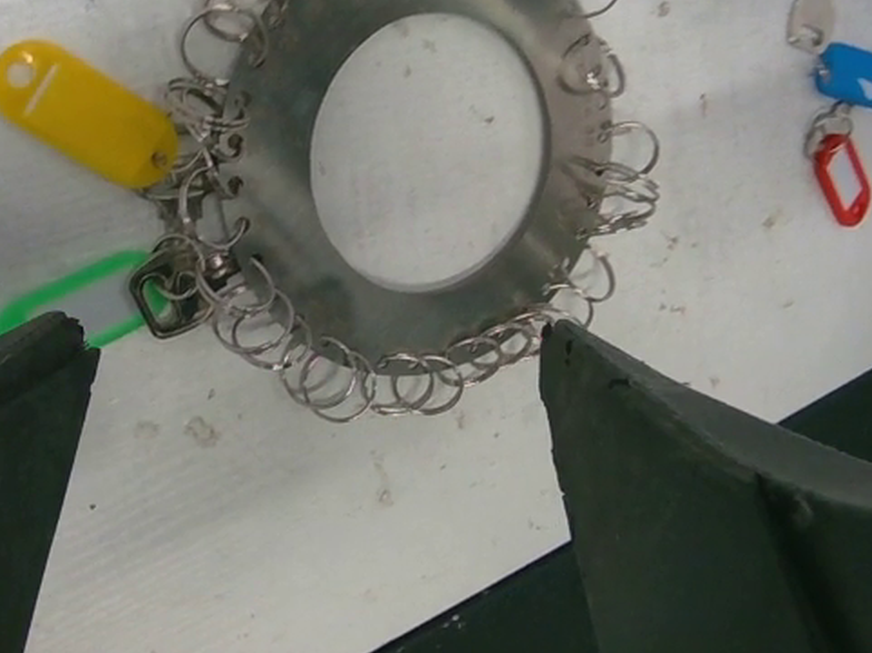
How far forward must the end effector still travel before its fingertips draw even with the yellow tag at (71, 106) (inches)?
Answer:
approximately 2.7 in
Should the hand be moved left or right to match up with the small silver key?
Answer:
right
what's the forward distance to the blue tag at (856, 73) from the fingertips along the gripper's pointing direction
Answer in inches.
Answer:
approximately 6.9 in
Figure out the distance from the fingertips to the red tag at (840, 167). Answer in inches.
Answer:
approximately 11.4 in
